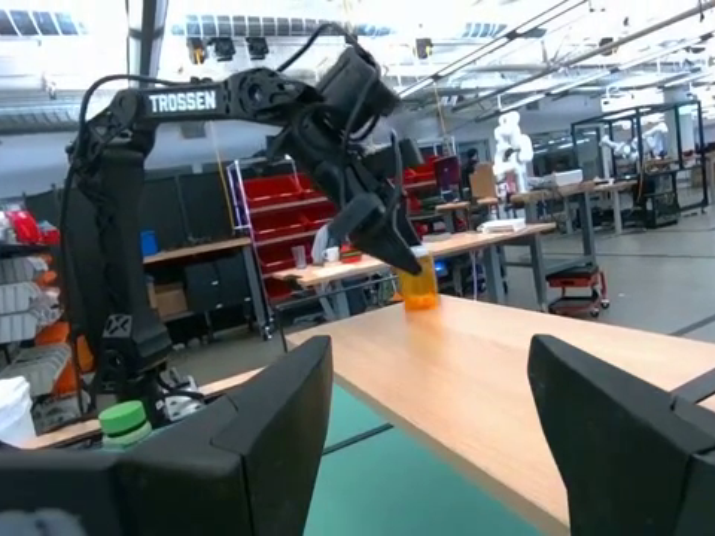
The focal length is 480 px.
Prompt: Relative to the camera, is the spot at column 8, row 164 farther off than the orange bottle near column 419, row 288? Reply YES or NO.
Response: YES

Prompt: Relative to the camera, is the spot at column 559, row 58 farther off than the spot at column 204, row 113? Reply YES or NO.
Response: YES

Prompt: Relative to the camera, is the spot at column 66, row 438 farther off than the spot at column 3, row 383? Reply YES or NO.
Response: NO

